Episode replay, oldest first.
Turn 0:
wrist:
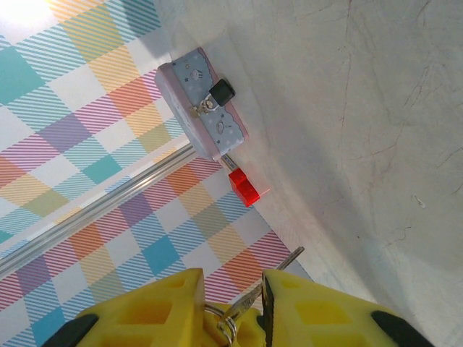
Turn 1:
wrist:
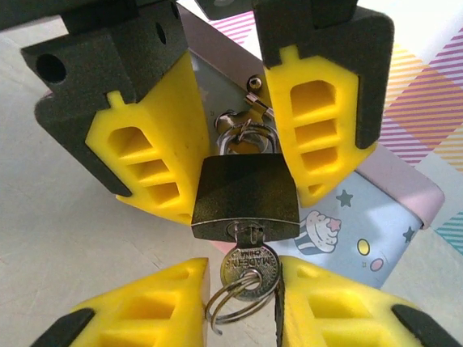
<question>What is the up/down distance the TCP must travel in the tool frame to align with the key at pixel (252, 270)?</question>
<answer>0.8 centimetres up</answer>
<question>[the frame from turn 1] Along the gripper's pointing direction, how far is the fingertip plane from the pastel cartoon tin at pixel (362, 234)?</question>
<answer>around 2.9 centimetres</answer>
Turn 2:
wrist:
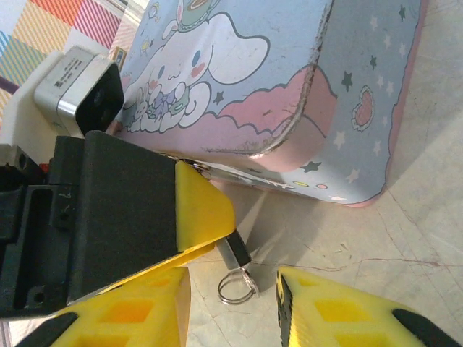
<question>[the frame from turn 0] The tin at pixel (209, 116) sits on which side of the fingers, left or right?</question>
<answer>left</answer>
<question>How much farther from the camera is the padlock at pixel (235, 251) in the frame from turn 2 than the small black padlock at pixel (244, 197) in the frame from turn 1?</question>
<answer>5.4 centimetres</answer>
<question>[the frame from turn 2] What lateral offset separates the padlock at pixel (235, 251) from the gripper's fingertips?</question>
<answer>0.2 centimetres to the right</answer>
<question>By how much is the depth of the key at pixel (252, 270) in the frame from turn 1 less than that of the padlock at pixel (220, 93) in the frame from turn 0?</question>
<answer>34.6 centimetres</answer>
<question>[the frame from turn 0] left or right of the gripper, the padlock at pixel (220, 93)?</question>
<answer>left</answer>
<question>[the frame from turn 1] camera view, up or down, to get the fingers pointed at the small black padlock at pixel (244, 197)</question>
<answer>up</answer>
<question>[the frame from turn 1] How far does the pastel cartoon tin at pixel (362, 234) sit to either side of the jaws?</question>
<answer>4.7 centimetres to the right</answer>
